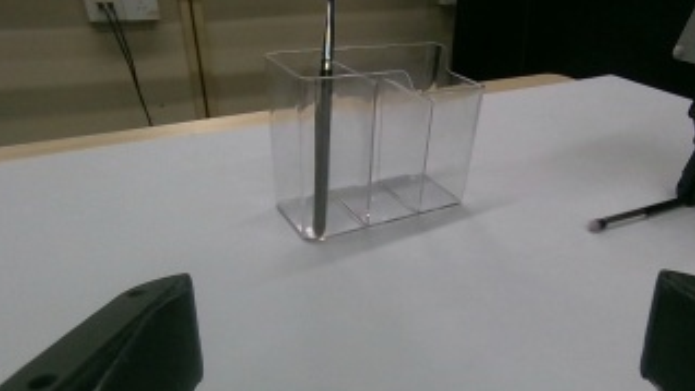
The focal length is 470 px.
**Question:** Can the hand, opened 2.6 inches, get around the organizer? Answer yes or no.
**Answer:** no

**Question:** Give me the range from the camera to the organizer. Measure in inches. Tell me briefly.
**Answer:** Looking through the camera, the organizer is about 10.9 inches away.

